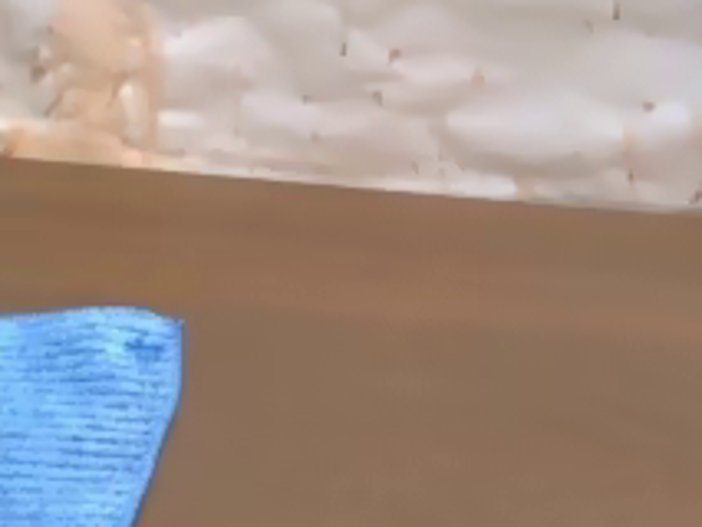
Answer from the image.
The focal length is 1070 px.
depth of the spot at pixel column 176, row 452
Around 39.0 cm.
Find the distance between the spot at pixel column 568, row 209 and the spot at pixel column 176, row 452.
It comes to 31.7 cm.
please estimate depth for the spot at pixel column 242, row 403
It's roughly 42.3 cm from the lens.
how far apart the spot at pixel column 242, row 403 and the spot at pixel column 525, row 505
Looks like 11.8 cm.
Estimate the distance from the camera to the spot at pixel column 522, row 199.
That's 63.1 cm.
